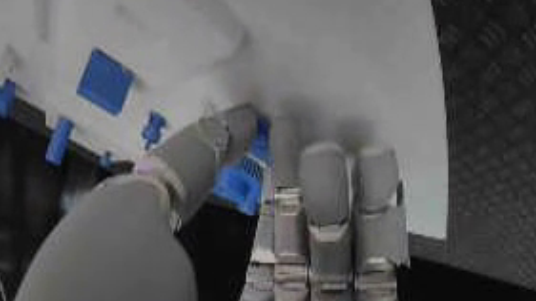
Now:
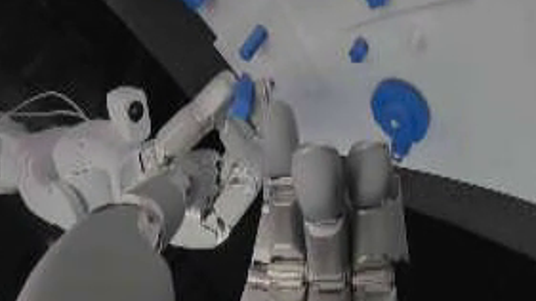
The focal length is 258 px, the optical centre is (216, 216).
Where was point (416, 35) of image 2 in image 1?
[201, 104]
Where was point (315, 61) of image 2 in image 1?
[128, 134]
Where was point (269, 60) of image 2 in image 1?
[92, 136]
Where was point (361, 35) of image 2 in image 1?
[149, 109]
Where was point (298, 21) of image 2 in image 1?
[88, 106]
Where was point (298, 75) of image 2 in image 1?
[123, 144]
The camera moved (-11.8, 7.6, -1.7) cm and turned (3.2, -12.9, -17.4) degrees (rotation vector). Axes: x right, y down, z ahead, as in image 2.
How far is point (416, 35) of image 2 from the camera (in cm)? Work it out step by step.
Same point in image 1: (201, 104)
Lens distortion: too large to triangulate
Depth by eye ≈ 14.2 cm
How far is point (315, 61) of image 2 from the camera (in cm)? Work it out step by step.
Same point in image 1: (128, 134)
Lens distortion: too large to triangulate
Depth by eye ≈ 25.3 cm
